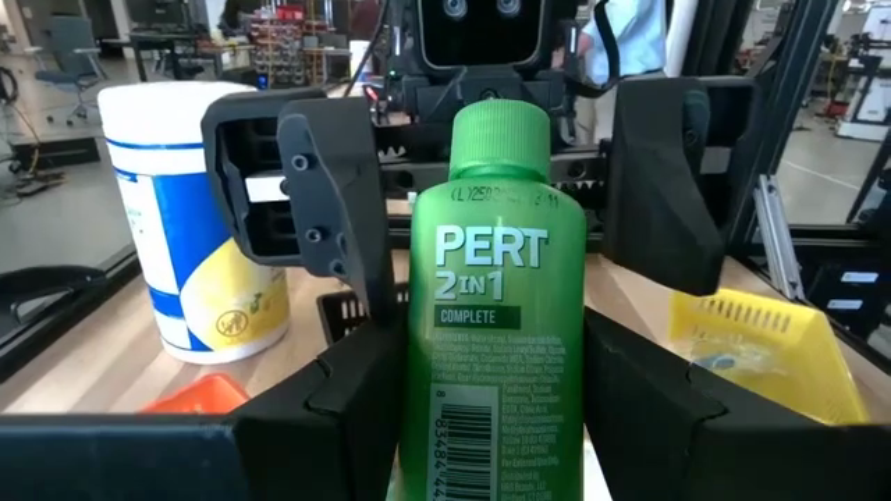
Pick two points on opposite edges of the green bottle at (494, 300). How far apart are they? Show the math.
True size ≈ 3.5 cm
Opposite edges: (411, 299), (583, 302)
Size in pixels = √((583 − 411)² + (302 − 299)²) = 172 px
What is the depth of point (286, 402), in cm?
6.2
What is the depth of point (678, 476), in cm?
6.3
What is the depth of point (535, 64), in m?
0.169
